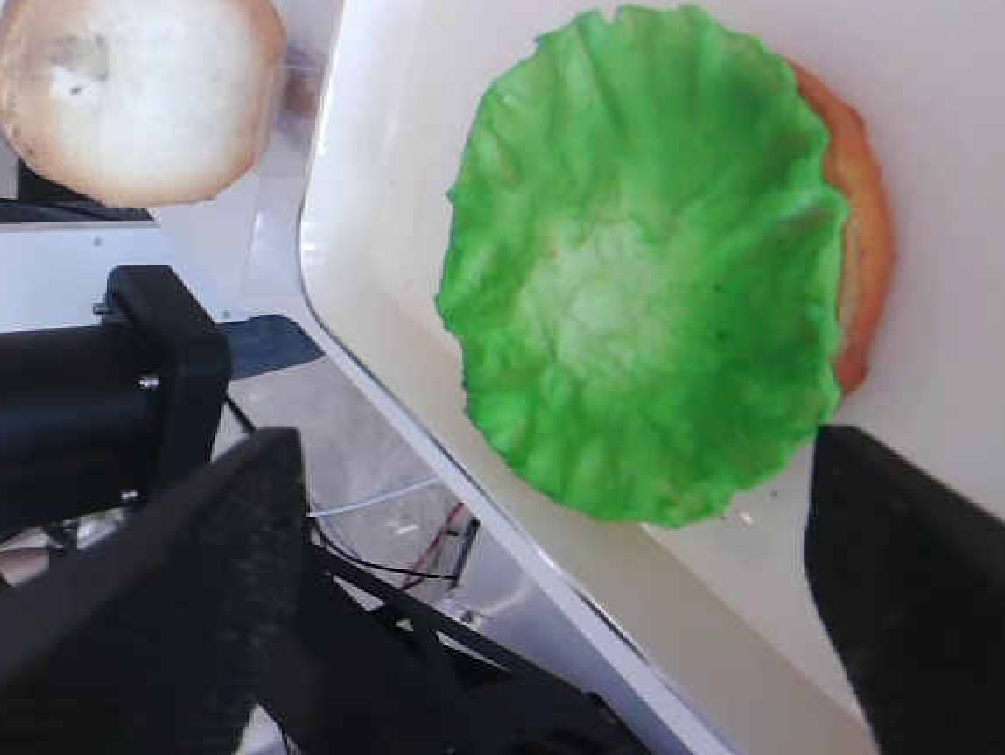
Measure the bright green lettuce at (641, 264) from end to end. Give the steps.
True size ~ 10.8 cm
Edges: (632, 519), (651, 10)
Size in pixels = sqrt((651 - 632)**2 + (519 - 10)**2) = 509 px
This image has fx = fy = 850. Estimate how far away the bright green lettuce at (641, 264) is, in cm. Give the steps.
Depth = focal length * true size / size in pixels = 850 * 10.8 / 509 = 18.0 cm
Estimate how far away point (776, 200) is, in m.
0.16
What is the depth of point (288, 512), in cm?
11.7
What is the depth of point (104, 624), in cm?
7.3
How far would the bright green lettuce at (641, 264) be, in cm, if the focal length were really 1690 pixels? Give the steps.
Depth = focal length * true size / size in pixels = 1690 * 10.8 / 509 = 35.9 cm
